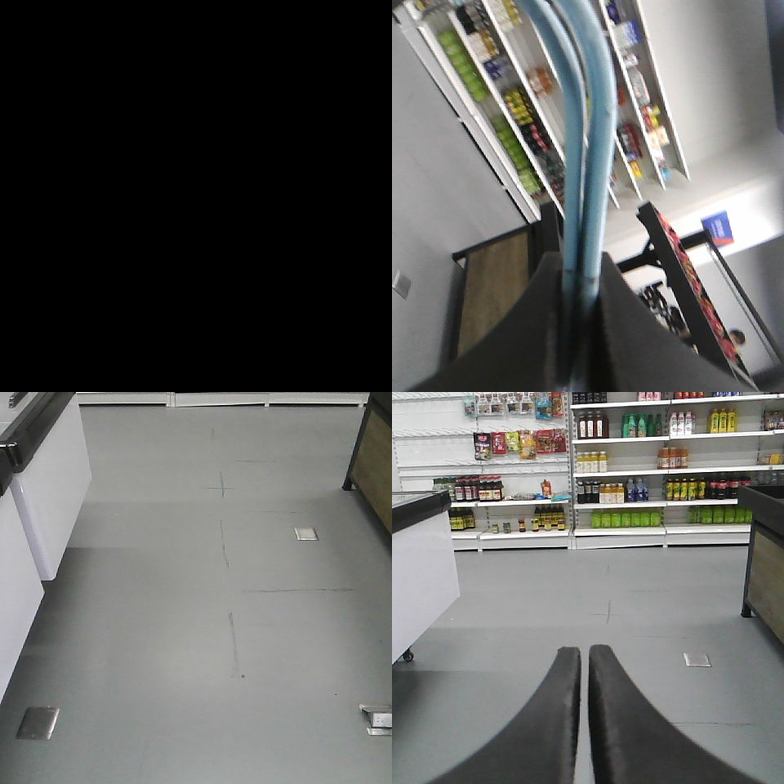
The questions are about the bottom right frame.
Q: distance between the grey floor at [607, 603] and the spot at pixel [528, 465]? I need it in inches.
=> 81.3 in
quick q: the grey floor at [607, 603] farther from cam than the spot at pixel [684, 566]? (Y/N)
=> N
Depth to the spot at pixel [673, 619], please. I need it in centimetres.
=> 237.2 cm
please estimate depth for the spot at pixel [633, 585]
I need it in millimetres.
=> 2932 mm
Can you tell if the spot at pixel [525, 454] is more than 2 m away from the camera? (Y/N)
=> Y
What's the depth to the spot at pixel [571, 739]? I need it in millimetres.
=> 73 mm
